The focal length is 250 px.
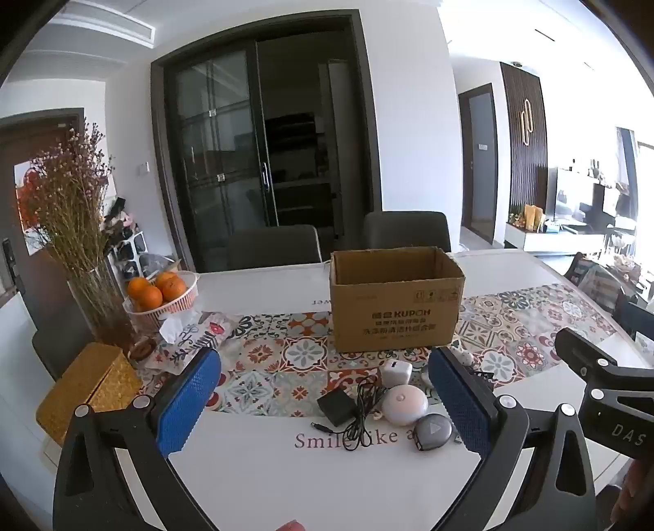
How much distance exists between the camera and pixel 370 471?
25.7cm

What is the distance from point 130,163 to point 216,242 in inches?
41.41

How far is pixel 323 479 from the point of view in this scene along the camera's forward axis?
0.832ft

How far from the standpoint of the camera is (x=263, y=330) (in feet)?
1.849

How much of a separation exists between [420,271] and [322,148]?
160.1 centimetres

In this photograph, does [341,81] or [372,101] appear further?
[341,81]

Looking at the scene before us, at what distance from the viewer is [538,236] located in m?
1.954

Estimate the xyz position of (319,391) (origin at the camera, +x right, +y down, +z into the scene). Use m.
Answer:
(-0.008, 0.194, 0.396)

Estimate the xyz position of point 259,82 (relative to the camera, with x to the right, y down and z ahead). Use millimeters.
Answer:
(-442, -1341, 1298)

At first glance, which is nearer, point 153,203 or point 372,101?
point 372,101

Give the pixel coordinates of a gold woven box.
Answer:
(88, 392)

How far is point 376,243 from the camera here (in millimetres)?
1020

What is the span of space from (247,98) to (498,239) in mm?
3093

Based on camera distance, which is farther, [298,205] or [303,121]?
[298,205]

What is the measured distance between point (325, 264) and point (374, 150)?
996mm

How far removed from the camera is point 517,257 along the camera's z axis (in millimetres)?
759

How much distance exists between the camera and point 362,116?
4.596 ft

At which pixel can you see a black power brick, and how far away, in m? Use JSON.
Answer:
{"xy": [336, 408], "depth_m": 0.335}

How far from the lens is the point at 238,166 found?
5.252 feet

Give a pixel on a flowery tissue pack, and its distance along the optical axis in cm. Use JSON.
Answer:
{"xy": [192, 334], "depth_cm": 46.0}
